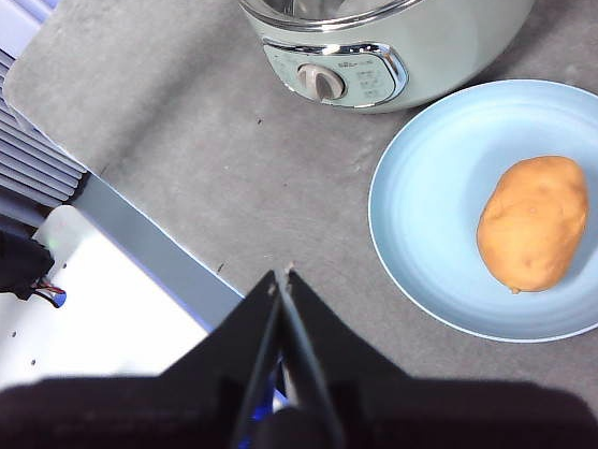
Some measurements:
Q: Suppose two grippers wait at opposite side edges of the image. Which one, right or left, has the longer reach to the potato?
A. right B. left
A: B
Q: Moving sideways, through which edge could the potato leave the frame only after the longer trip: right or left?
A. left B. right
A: A
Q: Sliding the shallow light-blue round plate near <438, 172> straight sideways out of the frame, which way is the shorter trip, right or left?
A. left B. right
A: B
